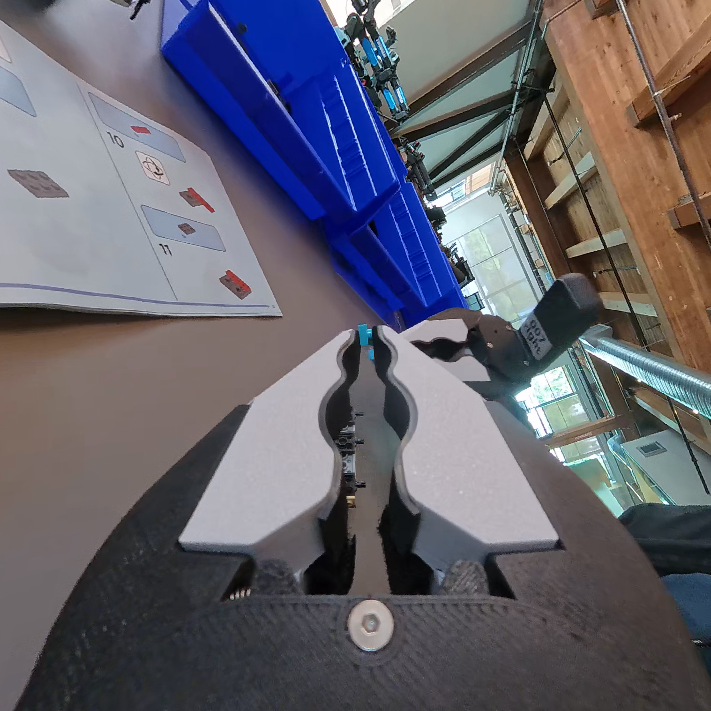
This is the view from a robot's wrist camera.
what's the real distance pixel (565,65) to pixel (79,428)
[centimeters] Approximately 577.4 cm.
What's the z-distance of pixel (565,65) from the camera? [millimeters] Approximately 4253 mm.
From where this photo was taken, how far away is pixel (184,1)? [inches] Approximately 11.3 in.
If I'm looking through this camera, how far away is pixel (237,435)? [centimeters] Approximately 8.6 cm.
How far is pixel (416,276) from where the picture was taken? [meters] Approximately 0.606 m.
